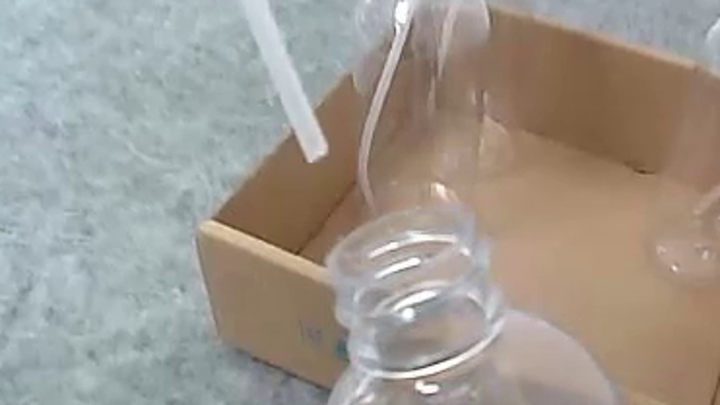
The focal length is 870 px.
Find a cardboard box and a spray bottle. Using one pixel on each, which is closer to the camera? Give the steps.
Cardboard box: at (569, 219), depth ≈ 33.2 cm
Spray bottle: at (422, 16), depth ≈ 25.3 cm
Compare the depths: 25.3 < 33.2
Closer: spray bottle
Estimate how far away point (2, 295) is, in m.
0.290
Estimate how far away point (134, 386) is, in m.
0.271
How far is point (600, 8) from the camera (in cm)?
43.6
